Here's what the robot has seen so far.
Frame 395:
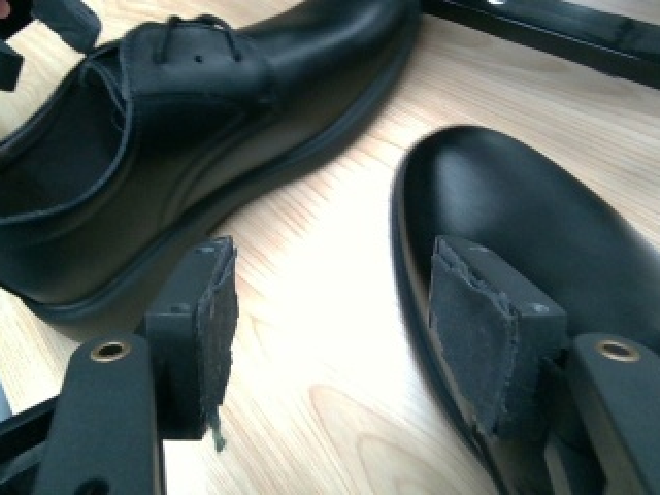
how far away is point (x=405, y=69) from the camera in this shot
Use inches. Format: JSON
{"answer_in": 11.4}
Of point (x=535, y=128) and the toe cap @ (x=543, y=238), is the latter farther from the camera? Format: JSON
{"answer": false}
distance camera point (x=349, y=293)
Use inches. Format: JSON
{"answer_in": 8.7}
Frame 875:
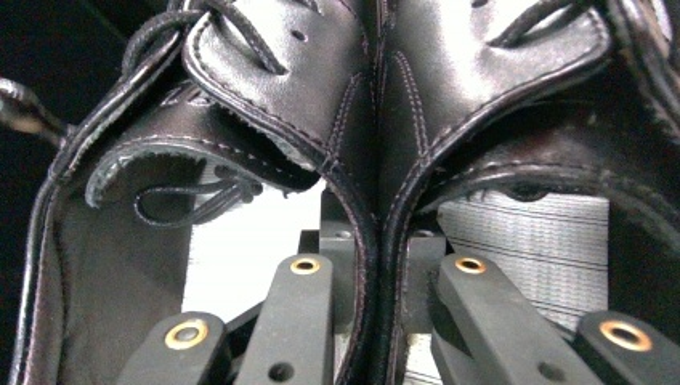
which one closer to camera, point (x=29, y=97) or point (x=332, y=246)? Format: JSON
{"answer": "point (x=332, y=246)"}
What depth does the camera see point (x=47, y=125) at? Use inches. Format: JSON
{"answer_in": 5.8}
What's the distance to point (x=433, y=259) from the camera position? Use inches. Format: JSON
{"answer_in": 3.1}
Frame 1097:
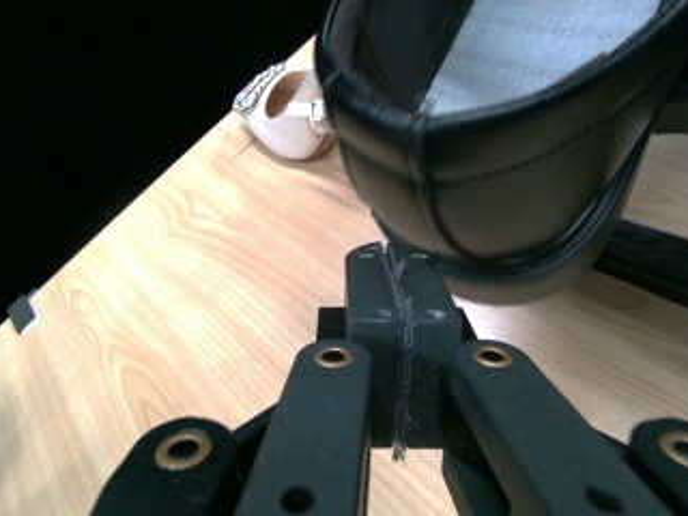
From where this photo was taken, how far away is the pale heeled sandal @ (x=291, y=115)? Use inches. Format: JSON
{"answer_in": 14.0}
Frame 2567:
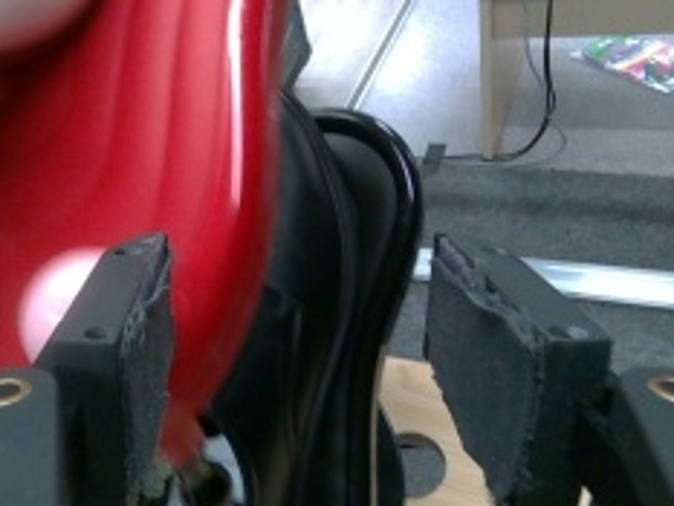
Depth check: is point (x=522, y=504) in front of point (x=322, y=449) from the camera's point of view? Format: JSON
{"answer": true}
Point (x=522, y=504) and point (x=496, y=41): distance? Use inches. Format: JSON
{"answer_in": 64.7}
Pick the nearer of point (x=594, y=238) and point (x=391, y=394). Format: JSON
{"answer": "point (x=391, y=394)"}
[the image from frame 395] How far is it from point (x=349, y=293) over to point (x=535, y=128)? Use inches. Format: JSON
{"answer_in": 5.3}
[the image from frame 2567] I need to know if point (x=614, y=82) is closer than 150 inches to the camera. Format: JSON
{"answer": true}
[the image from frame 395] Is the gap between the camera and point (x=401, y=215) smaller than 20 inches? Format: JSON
{"answer": true}
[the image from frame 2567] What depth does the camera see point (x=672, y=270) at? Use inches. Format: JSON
{"answer_in": 54.8}
